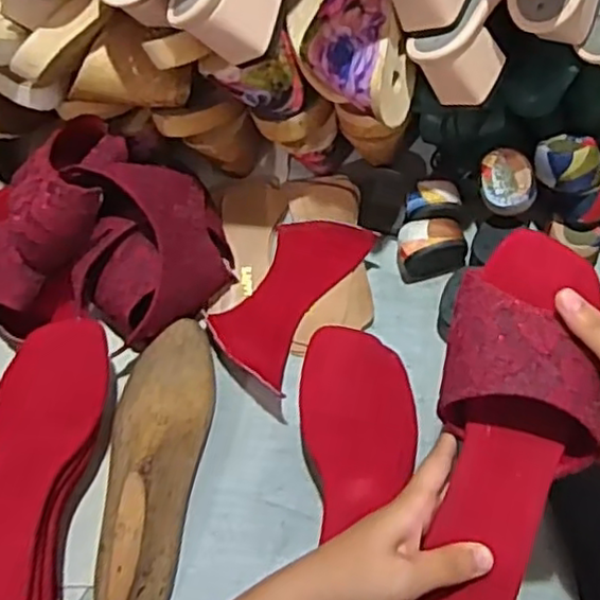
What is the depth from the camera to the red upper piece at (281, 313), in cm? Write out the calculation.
Opposite edges: (338, 222), (242, 371)
Real span across the line of sight ≈ 16.0 cm
Apparent span = √((338 − 242)² + (371 − 222)²) = 177 px
Focal length ≈ 700 px
Depth = focal length × real span / apparent span = 700 × 16.0 / 177 = 63.3 cm
